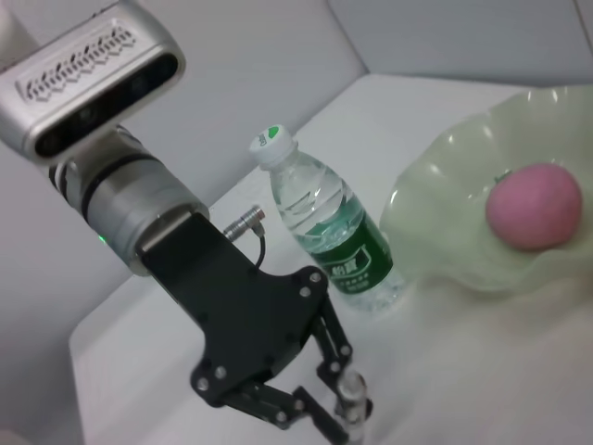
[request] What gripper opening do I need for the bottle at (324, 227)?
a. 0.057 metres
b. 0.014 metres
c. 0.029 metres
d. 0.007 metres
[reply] a.
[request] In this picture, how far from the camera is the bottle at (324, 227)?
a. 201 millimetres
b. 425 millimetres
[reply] b.
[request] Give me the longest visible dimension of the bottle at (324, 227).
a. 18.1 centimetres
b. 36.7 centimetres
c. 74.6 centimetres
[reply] a.
